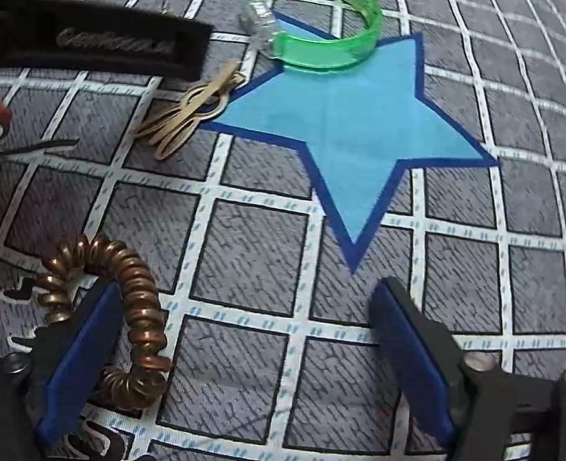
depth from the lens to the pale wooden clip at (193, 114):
5.8 in.
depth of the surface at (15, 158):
5.3 in.
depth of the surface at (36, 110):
5.7 in.
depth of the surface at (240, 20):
6.9 in.
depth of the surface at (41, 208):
5.0 in.
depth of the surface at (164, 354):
4.5 in.
